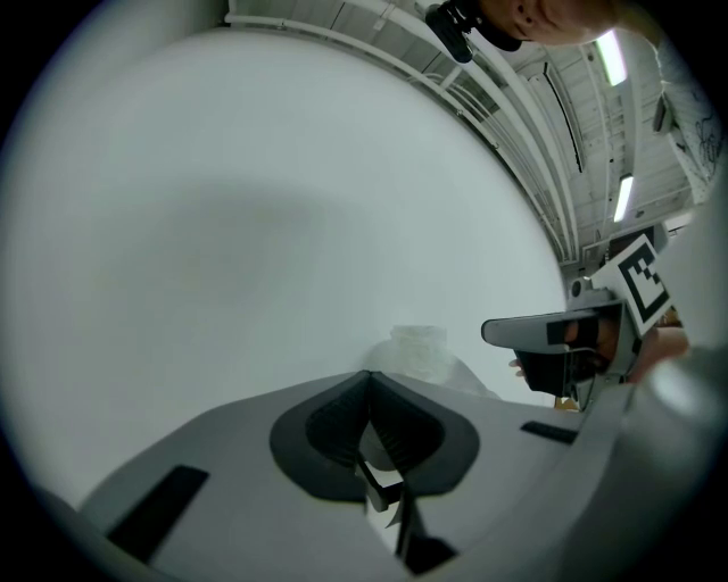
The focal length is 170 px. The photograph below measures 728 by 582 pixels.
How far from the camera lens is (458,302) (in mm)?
299

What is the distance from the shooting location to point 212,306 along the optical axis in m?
0.13

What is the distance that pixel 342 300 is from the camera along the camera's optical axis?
0.644ft

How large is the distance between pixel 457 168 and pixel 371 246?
0.51 metres

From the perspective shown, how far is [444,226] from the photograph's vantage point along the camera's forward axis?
0.33 m

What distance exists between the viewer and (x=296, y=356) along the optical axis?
0.16 m

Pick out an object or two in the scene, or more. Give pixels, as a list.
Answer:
- roll [418,350]

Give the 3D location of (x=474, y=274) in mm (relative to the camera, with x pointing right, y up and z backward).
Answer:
(248, 35, -351)

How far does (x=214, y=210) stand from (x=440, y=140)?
705mm

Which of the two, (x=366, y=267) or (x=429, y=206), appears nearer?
(x=366, y=267)

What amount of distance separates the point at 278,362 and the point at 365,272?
144 millimetres

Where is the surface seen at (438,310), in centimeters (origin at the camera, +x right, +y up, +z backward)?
(11.9, -3.5, -26.7)

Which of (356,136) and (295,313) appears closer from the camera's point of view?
(295,313)

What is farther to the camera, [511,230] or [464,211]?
[511,230]

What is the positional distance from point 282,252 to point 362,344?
0.454 ft

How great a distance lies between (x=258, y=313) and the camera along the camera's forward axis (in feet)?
0.50

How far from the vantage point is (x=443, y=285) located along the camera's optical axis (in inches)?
11.19

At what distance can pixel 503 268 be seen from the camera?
45.8 cm
